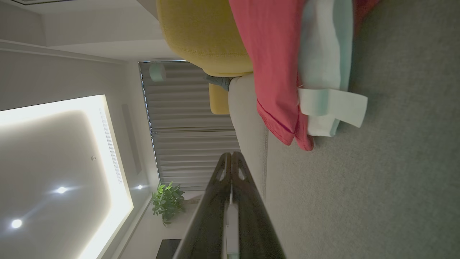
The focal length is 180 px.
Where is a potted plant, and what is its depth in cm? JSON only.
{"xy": [166, 198], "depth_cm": 355.2}
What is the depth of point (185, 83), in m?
3.69
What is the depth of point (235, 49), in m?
0.51
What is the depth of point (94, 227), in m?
2.66
